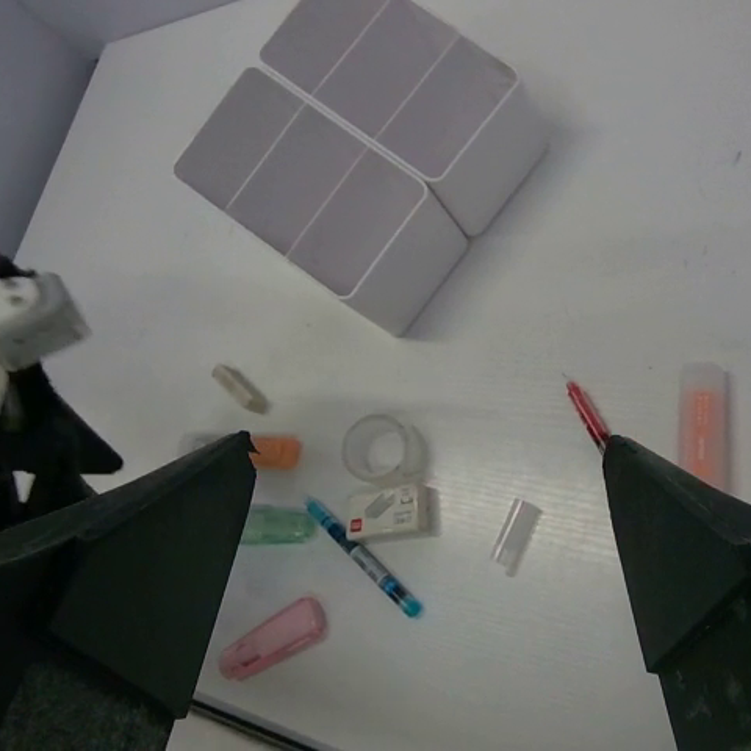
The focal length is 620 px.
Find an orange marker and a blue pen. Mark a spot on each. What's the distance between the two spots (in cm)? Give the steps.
Orange marker: pixel (703, 382), depth ~ 34.2 cm
Blue pen: pixel (371, 567), depth ~ 39.4 cm
Offset across the image ~ 22.6 cm
Depth offset = 39.4 - 34.2 = 5.2 cm
Total distance = sqrt(offset across the image**2 + depth offset**2) = sqrt(22.6**2 + 5.2**2) = 23.2 cm
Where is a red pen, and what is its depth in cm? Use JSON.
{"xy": [587, 413], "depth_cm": 36.8}
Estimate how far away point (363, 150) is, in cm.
39.9
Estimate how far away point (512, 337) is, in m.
0.41
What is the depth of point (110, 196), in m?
0.69
